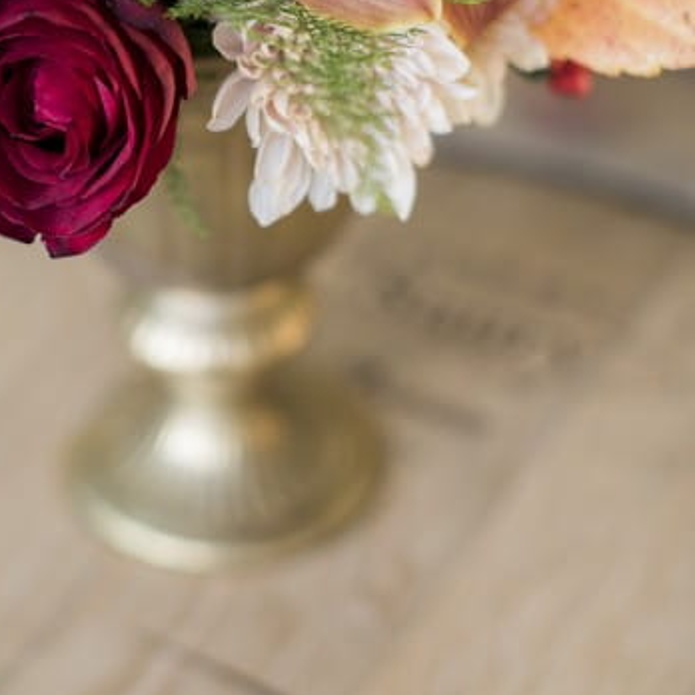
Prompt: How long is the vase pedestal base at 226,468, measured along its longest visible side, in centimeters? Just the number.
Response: 8.5

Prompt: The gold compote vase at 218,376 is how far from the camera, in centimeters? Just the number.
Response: 74.3

